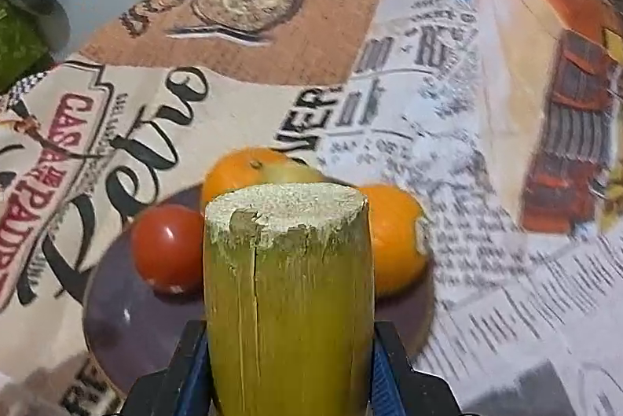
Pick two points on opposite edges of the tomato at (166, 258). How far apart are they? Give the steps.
Real span ≈ 4.9 cm
Opposite edges: (166, 204), (166, 292)
Apparent span = 292 − 204 = 88 px
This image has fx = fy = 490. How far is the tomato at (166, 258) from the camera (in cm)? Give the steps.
Distance from the camera = focal length × real span / apparent span = 490 × 4.9 / 88 = 27.3 cm
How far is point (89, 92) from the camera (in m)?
0.478
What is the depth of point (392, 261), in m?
0.235
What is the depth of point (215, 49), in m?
0.475
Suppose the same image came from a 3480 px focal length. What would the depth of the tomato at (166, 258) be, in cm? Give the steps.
Distance from the camera = focal length × real span / apparent span = 3480 × 4.9 / 88 = 193.8 cm
